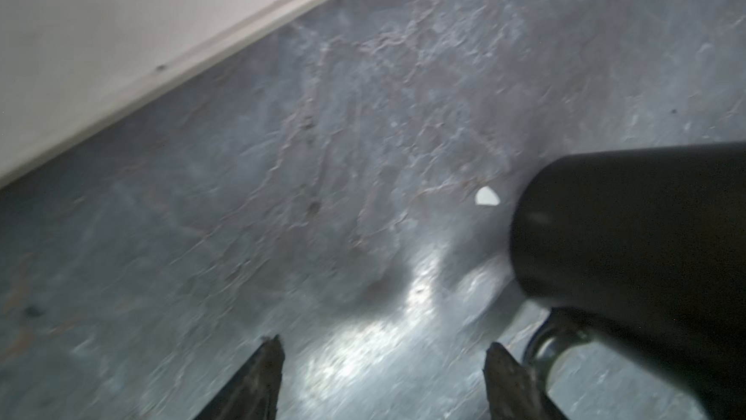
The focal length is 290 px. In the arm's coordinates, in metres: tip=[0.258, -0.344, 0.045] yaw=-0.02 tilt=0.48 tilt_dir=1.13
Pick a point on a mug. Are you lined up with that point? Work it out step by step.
Mug: pixel (651, 249)
Spot straight below the gripper: (363, 308)
Gap right in the picture ≈ 0.077 m
Gap up in the picture ≈ 0.035 m
Picture right, in the arm's axes = (cos(yaw), sin(yaw)) = (cos(-0.02), sin(-0.02)) = (1.000, -0.020)
Picture up, in the arm's axes = (-sin(yaw), cos(yaw)) = (0.020, 1.000)
Move = gap right × picture right + gap up × picture up = 0.077 × (1.000, -0.020) + 0.035 × (0.020, 1.000) = (0.078, 0.033) m
Target = tip + move = (0.258, -0.344) + (0.078, 0.033) = (0.336, -0.311) m
Distance to move = √(0.078² + 0.033²) = 0.085 m
Lined up (within 0.02 m)? 0.085 ≥ 0.02, so no
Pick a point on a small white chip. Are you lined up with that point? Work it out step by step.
Small white chip: pixel (486, 196)
Spot straight below the gripper: (363, 308)
Gap right in the picture ≈ 0.060 m
Gap up in the picture ≈ 0.046 m
Picture right, in the arm's axes = (cos(yaw), sin(yaw)) = (cos(-0.02), sin(-0.02)) = (1.000, -0.020)
Picture up, in the arm's axes = (-sin(yaw), cos(yaw)) = (0.020, 1.000)
Move = gap right × picture right + gap up × picture up = 0.060 × (1.000, -0.020) + 0.046 × (0.020, 1.000) = (0.061, 0.045) m
Target = tip + move = (0.258, -0.344) + (0.061, 0.045) = (0.319, -0.299) m
Distance to move = √(0.061² + 0.045²) = 0.076 m
Lined up (within 0.02 m)? 0.076 ≥ 0.02, so no
